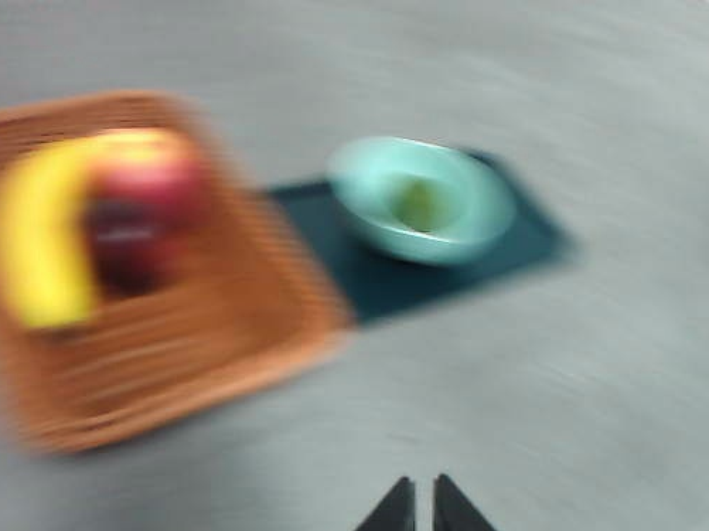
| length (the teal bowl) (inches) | 6.7 |
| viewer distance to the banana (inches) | 16.2 |
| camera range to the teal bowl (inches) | 21.0 |
